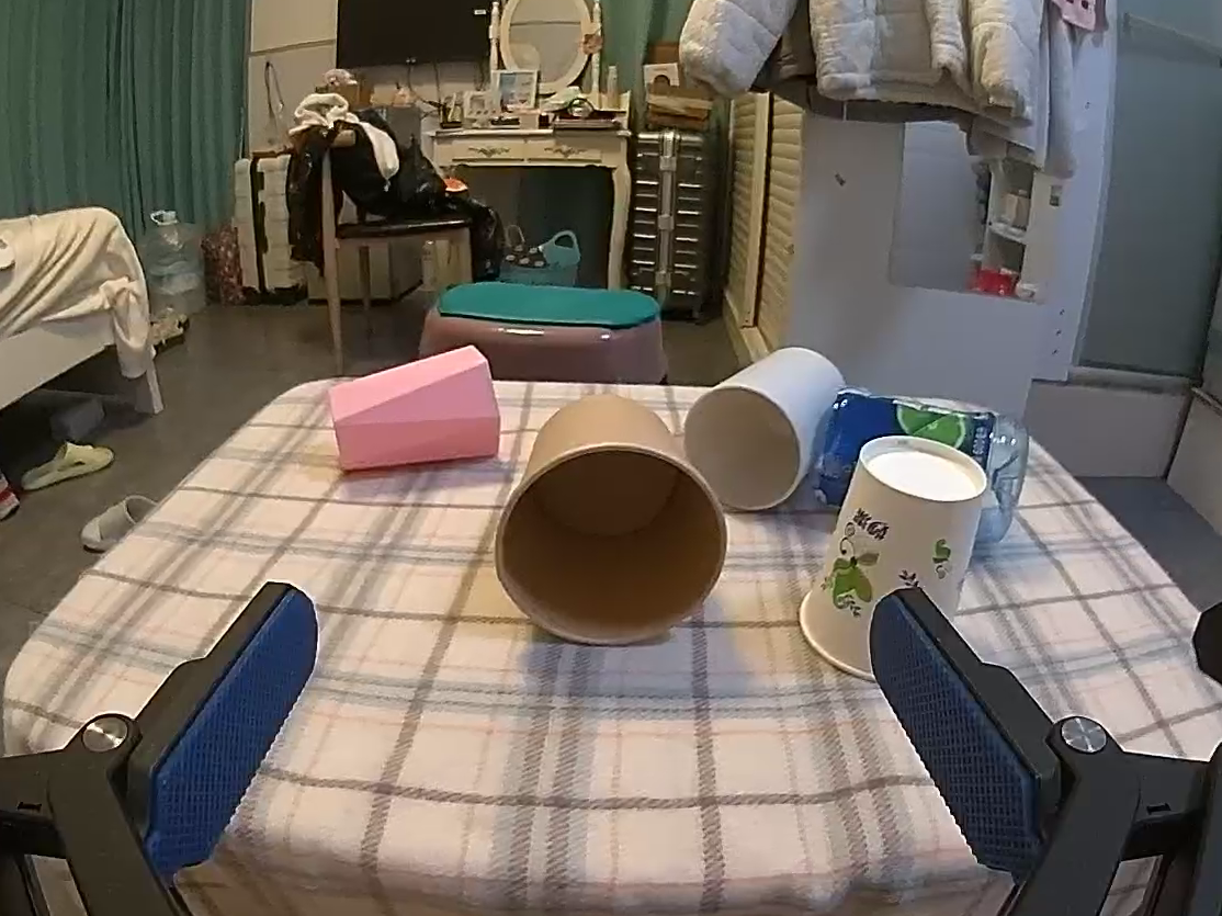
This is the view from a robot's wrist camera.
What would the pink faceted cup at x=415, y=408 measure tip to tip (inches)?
about 3.8 inches
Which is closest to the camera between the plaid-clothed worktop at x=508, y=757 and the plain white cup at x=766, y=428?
the plaid-clothed worktop
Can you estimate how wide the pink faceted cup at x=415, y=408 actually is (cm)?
about 6.0 centimeters
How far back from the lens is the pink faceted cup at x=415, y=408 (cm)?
about 38.0 centimeters
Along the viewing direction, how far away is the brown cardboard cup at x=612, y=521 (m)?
about 0.328 meters
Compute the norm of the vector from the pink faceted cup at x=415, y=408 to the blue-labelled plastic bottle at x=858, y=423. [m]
about 0.245 meters
